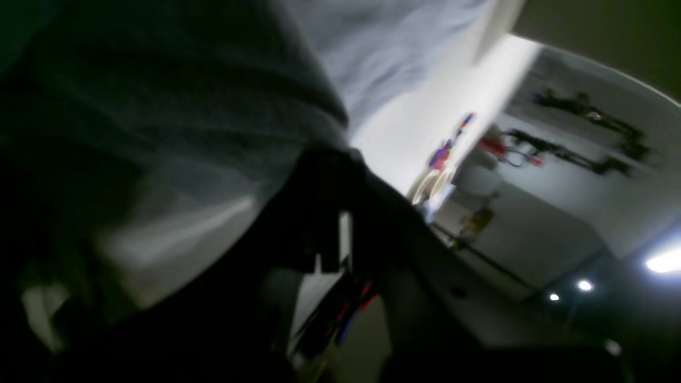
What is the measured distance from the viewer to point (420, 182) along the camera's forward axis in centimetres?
79.3

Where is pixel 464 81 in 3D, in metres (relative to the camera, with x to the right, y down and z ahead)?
(0.245, -0.221, 0.579)

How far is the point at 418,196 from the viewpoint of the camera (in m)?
0.822

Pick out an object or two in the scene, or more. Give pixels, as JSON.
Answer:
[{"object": "T-shirt", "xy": [176, 122]}]

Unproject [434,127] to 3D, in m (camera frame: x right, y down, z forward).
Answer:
(0.187, -0.130, 0.587)

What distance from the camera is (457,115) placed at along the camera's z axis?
0.703 metres

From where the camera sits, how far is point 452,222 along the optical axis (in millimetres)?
4309

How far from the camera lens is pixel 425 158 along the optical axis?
2.263 ft

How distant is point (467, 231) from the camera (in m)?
4.250

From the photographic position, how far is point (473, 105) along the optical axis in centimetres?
79.1

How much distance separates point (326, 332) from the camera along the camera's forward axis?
67.0cm
